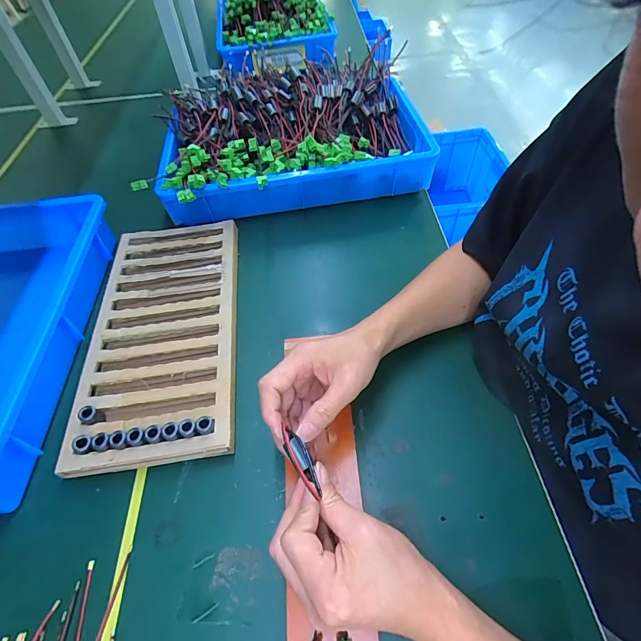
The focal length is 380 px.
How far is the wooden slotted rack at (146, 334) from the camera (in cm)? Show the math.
Edge pixels: (146, 231), (146, 467)
Actual span: about 30.4 cm
Span in the image = 467 - 231 = 236 px
Distance from the camera = focal length * actual span / span in the image = 380 * 30.4 / 236 = 48.9 cm
